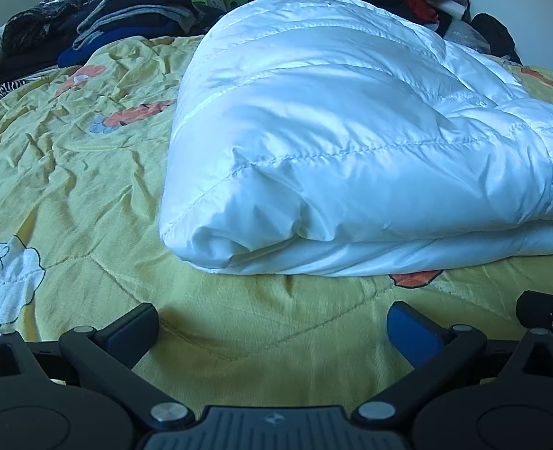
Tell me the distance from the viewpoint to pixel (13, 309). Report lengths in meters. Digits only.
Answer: 0.139
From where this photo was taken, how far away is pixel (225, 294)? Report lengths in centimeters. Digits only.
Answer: 15.2
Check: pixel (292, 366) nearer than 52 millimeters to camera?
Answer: no
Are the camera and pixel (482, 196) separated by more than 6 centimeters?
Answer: yes
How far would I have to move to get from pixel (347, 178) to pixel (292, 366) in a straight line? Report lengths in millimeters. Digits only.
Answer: 73
